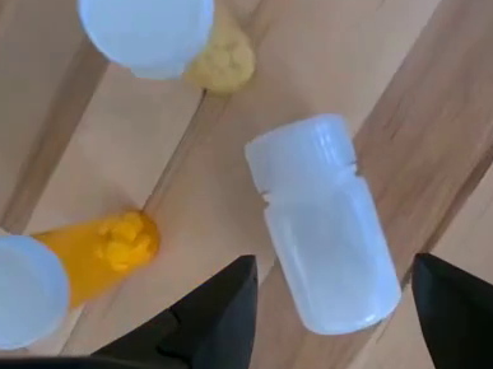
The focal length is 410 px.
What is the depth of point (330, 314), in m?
0.104
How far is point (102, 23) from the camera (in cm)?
8.2
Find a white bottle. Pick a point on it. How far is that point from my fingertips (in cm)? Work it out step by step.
Where the fingertips would meet: pixel (342, 270), depth ~ 10.9 cm
White bottle: pixel (325, 225), depth ~ 10.4 cm
Ahead = object depth - fingertip depth = 10.4 - 10.9 = -0.5 cm
Right of the fingertips ~ -0.5 cm
Down from the fingertips ~ -1.2 cm
Total distance = sqrt(ahead**2 + right**2 + down**2) = sqrt((-0.5)**2 + (-0.5)**2 + (-1.2)**2) = 1.4 cm
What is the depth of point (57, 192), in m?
0.155
